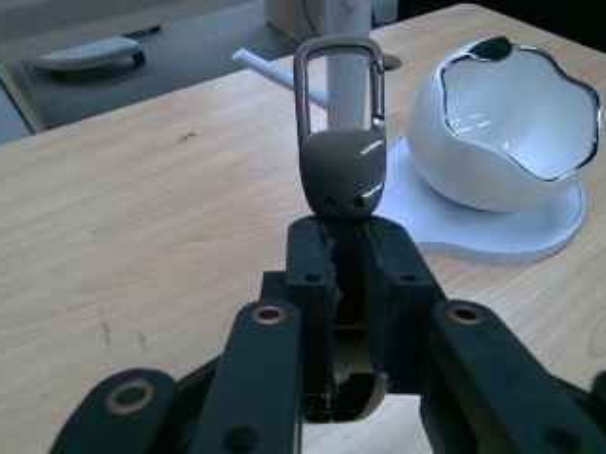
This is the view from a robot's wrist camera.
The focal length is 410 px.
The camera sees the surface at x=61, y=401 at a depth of 25 cm.
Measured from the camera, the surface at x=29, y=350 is 27 cm away.
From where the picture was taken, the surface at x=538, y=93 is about 33 cm away.
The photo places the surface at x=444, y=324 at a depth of 7 cm.
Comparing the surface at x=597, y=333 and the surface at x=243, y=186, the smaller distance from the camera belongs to the surface at x=597, y=333.
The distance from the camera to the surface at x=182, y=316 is 29 cm.
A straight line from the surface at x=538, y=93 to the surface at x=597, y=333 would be 19 cm long.
